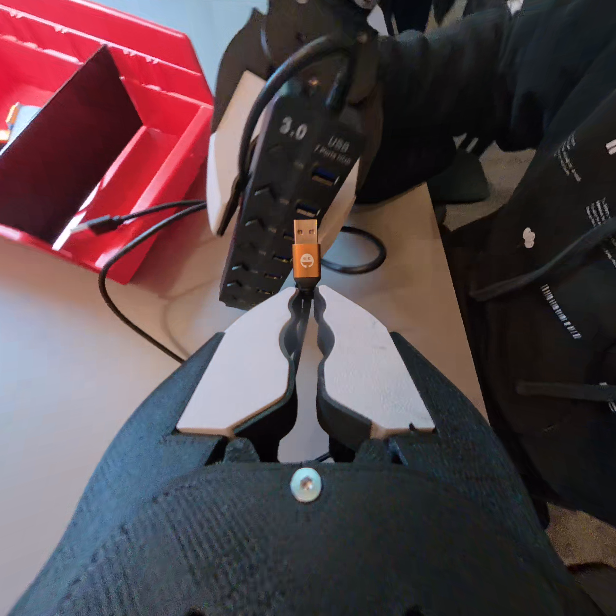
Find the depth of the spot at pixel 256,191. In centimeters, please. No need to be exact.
~14 centimeters
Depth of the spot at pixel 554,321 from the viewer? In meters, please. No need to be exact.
~0.22 meters
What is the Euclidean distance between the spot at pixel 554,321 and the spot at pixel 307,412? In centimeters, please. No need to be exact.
~23 centimeters
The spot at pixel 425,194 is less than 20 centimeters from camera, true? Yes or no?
no
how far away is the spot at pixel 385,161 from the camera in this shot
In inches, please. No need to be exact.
~12 inches
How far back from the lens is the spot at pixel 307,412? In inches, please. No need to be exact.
~9 inches
